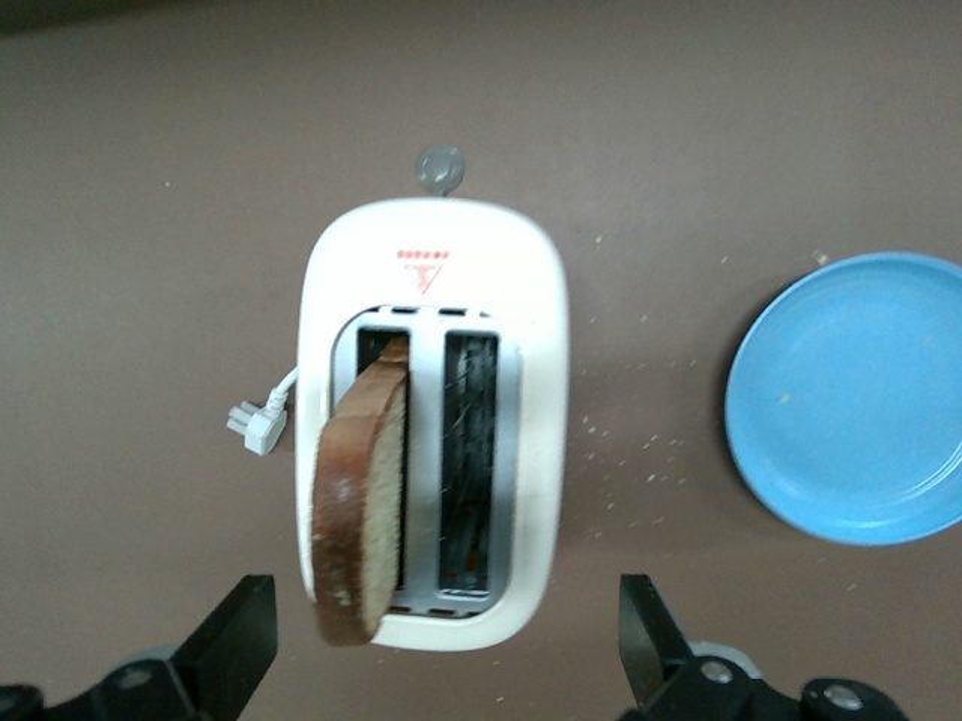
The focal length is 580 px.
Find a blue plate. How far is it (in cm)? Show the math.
Location: (844, 398)
Edges: (843, 262), (843, 541)
Size in pixels = 541 - 262 = 279 px
Real size ≈ 19.3 cm
Distance from the camera = focal length · real size / size in pixels = 580 · 19.3 / 279 = 40.1 cm
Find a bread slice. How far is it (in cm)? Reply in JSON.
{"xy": [358, 473], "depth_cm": 20.7}
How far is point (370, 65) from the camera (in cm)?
41.0
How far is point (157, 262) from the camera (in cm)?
43.7
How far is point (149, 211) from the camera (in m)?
0.433
